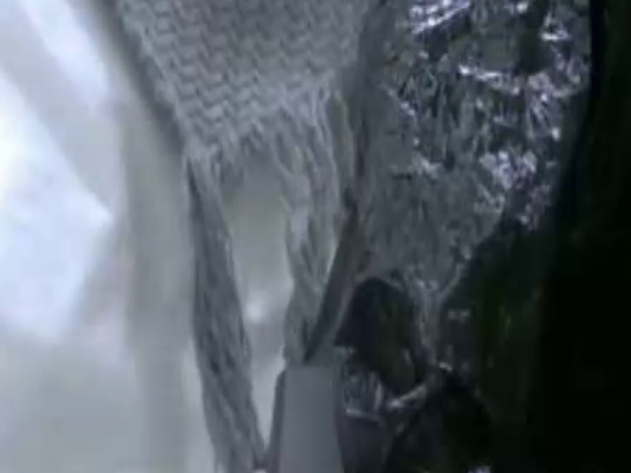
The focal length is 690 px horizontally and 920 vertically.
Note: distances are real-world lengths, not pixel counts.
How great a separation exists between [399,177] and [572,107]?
0.03 metres

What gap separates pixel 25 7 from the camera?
22.2cm

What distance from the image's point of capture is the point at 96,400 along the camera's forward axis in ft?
0.74

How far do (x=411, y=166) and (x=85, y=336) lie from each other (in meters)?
0.15

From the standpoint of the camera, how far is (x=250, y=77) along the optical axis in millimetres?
268

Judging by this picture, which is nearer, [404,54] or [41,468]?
[404,54]

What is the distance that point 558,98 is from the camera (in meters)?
0.11

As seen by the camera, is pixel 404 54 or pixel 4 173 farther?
pixel 4 173

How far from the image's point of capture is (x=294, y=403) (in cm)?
11.1

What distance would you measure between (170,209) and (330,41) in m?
0.10

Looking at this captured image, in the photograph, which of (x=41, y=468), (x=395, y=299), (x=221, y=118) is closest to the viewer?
(x=395, y=299)

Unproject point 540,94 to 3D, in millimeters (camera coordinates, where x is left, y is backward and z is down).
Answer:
(-34, -107, -16)

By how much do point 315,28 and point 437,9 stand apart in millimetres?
188

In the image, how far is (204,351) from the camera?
0.25 metres

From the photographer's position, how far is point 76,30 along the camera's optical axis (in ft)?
0.75

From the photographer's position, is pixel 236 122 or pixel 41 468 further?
pixel 236 122

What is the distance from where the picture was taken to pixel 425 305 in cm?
10.3

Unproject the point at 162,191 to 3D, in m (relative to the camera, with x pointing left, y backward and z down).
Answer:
(0.053, -0.241, -0.011)

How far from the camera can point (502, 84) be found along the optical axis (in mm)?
108

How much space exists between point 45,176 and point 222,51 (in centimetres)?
7.4

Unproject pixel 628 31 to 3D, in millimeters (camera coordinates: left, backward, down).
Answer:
(-55, -125, -27)

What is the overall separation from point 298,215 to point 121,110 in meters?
0.08

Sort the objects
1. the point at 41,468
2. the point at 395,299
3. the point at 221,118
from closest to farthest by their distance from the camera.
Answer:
1. the point at 395,299
2. the point at 41,468
3. the point at 221,118
